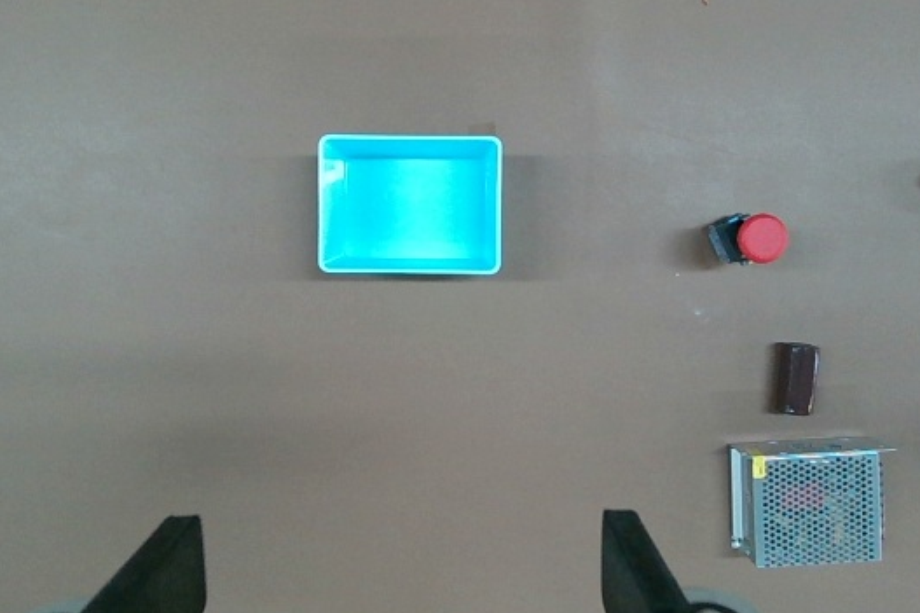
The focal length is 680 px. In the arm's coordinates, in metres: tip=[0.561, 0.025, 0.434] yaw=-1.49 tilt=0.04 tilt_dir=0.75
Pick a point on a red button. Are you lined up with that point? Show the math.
Red button: pixel (763, 234)
Spot straight below the gripper: (450, 314)
Gap right in the picture ≈ 0.246 m
Gap up in the picture ≈ 0.066 m
Picture right, in the arm's axes = (cos(yaw), sin(yaw)) = (cos(-1.49), sin(-1.49)) = (0.081, -0.997)
Picture up, in the arm's axes = (-sin(yaw), cos(yaw)) = (0.997, 0.081)
Move = gap right × picture right + gap up × picture up = 0.246 × (0.081, -0.997) + 0.066 × (0.997, 0.081) = (0.086, -0.240) m
Goal = tip + move = (0.561, 0.025) + (0.086, -0.240) = (0.647, -0.215) m
Length of the move = √(0.086² + (-0.240)²) = 0.255 m
Lined up (within 0.02 m)? 0.255 ≥ 0.02, so no
